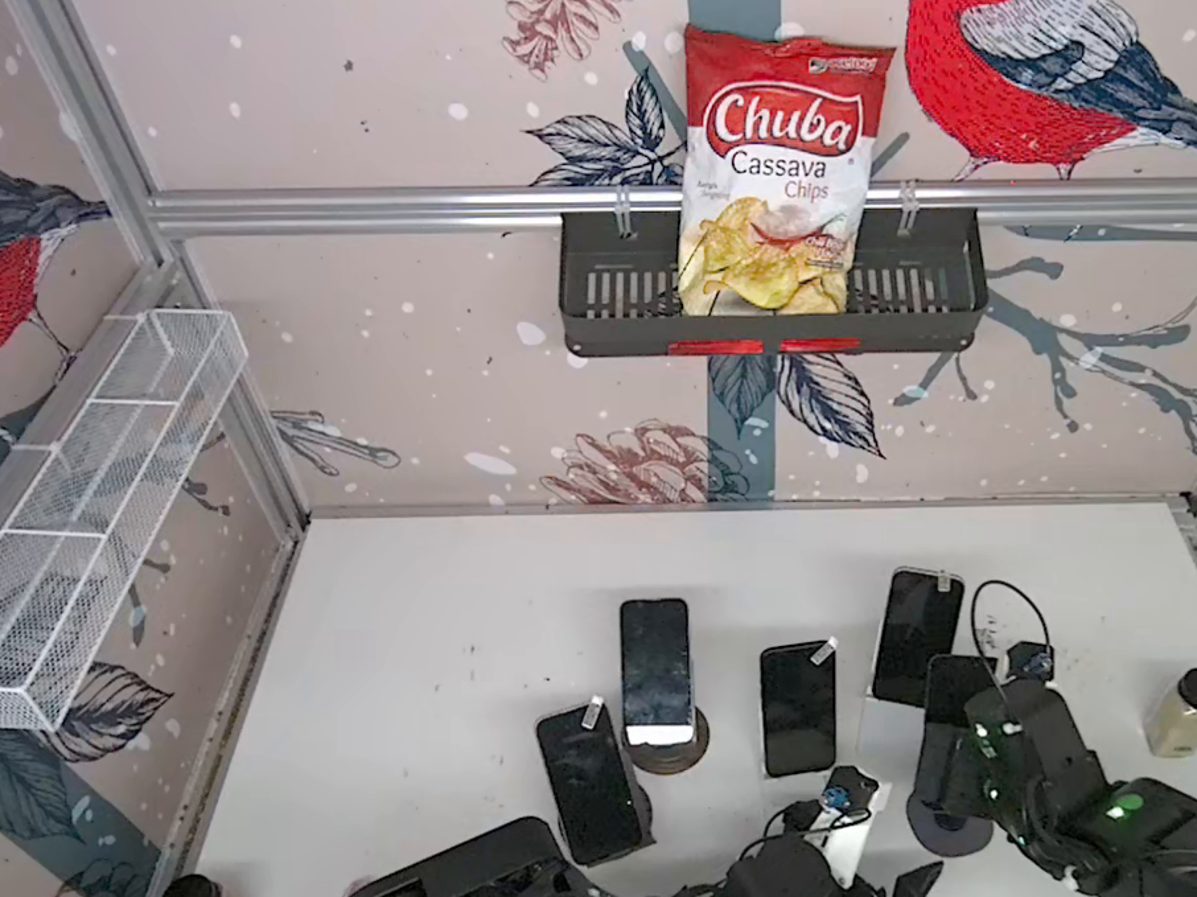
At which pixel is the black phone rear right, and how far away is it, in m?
(909, 647), 0.976 m
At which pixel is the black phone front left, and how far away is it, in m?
(593, 793), 0.901 m
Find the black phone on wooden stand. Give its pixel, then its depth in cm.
(655, 634), 96.1 cm
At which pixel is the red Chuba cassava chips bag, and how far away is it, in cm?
(778, 132), 84.4 cm
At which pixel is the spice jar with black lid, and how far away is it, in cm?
(1188, 712), 93.7 cm
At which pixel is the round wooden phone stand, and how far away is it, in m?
(662, 749), 0.958 m
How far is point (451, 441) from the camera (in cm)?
121.1
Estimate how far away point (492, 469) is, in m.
1.230
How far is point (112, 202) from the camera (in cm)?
91.9
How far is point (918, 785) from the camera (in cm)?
80.6
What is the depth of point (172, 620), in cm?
102.8
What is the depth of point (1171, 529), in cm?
122.8
